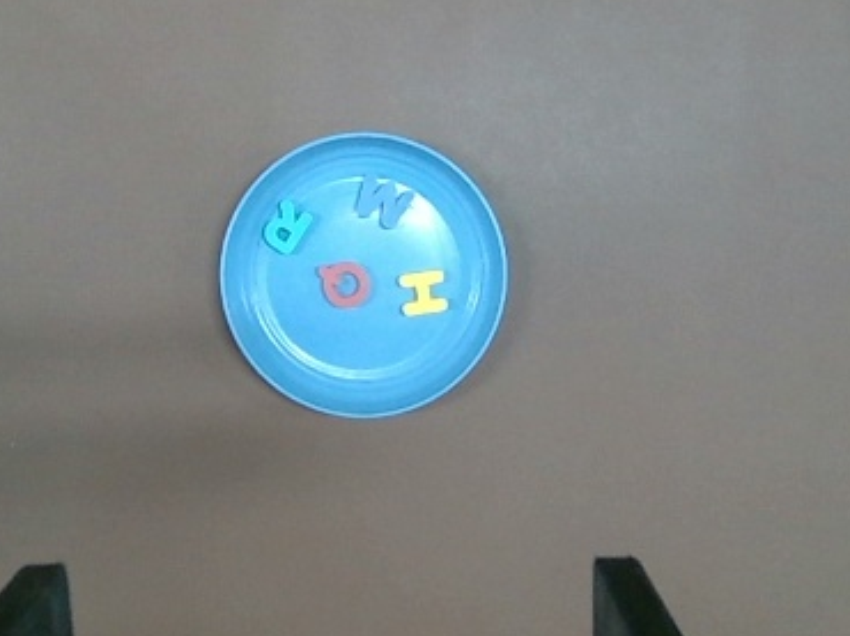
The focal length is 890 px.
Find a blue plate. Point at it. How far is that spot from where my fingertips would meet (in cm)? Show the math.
Where the fingertips would meet: pixel (334, 572), depth ≈ 16.4 cm
Blue plate: pixel (366, 246), depth ≈ 63.0 cm
Ahead = object depth - fingertip depth = 63.0 - 16.4 = 46.6 cm
Right of the fingertips ≈ -0.8 cm
Down from the fingertips ≈ -6.1 cm
Total distance = sqrt(ahead^2 + right^2 + down^2) = sqrt(46.6^2 + (-0.8)^2 + (-6.1)^2) = 47.0 cm
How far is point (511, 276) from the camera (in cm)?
63.9
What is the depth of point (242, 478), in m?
0.643
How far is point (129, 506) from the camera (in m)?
0.642
